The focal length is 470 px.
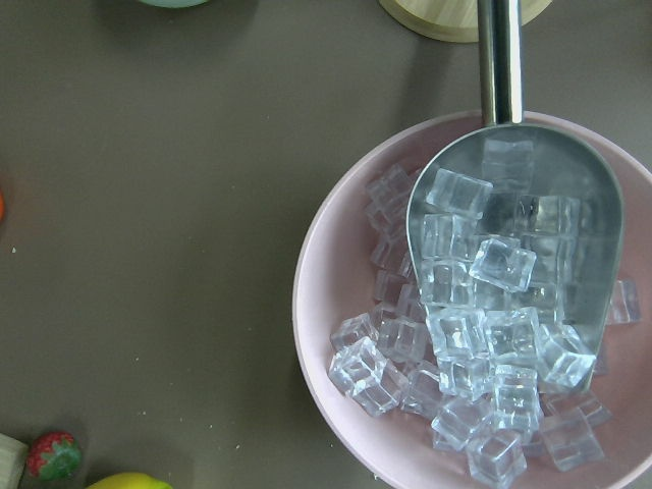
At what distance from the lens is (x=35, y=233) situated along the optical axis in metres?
0.366

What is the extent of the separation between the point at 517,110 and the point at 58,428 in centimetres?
37.5

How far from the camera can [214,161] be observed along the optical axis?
355 mm

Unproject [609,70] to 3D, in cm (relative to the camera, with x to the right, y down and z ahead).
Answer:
(19.7, -12.0, 32.8)

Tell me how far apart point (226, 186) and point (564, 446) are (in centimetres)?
27.0

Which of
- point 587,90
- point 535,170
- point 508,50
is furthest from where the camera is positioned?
point 587,90

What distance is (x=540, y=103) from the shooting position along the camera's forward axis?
33.1cm

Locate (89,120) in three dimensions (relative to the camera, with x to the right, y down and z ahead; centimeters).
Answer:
(-18.7, -9.6, 36.9)

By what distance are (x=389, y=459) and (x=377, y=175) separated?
0.152m

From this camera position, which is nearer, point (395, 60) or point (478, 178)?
point (478, 178)

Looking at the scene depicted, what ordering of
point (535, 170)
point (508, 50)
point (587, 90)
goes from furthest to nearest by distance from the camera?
point (587, 90)
point (535, 170)
point (508, 50)

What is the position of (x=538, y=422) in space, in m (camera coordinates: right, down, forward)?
(0.110, 0.094, 0.246)

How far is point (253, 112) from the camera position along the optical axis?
0.355 metres

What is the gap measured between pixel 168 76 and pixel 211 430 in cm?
26.8

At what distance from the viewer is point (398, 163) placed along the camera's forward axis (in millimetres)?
267

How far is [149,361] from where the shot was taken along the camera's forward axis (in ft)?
1.142

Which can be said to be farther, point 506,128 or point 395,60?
point 395,60

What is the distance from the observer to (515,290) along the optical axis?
0.234m

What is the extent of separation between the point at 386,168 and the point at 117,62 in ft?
0.806

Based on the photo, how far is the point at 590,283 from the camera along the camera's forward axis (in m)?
0.230

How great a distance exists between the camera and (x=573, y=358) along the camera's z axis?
0.740 ft

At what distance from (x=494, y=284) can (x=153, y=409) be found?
25.7 centimetres

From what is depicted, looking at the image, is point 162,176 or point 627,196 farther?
point 162,176
